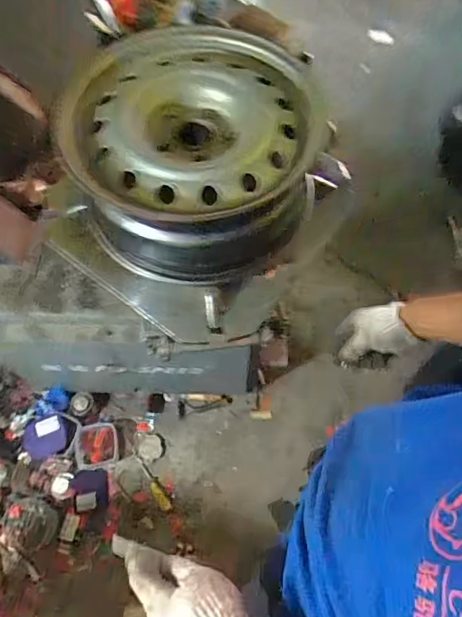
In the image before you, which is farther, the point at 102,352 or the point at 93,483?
the point at 93,483

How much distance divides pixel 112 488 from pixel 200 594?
3.201 feet

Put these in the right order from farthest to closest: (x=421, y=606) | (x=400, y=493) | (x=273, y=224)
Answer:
(x=273, y=224), (x=400, y=493), (x=421, y=606)

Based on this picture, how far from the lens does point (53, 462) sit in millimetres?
1355

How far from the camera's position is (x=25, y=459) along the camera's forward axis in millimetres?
1341

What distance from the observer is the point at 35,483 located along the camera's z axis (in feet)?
4.387

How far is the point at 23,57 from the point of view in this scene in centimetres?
135.9

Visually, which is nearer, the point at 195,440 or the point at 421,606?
the point at 421,606

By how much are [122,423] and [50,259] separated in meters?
0.612

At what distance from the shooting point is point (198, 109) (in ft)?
2.692

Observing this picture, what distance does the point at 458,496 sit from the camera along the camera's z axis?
0.224 metres

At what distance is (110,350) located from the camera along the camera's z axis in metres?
1.163

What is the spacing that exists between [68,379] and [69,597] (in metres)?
0.576

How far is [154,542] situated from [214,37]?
1236mm

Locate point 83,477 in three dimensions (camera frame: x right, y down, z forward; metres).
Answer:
(-0.419, 0.479, 1.330)

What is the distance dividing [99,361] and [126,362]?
69mm

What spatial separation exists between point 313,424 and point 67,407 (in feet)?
2.441

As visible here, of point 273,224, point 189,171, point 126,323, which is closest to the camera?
point 189,171

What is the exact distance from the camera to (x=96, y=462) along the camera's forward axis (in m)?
1.371

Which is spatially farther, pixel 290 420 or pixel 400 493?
pixel 290 420

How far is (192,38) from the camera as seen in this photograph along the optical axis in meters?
0.834

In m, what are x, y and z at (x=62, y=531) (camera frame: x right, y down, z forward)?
(-0.455, 0.604, 1.271)

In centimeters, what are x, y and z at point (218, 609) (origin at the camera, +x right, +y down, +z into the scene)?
(-1.1, 27.9, 43.5)
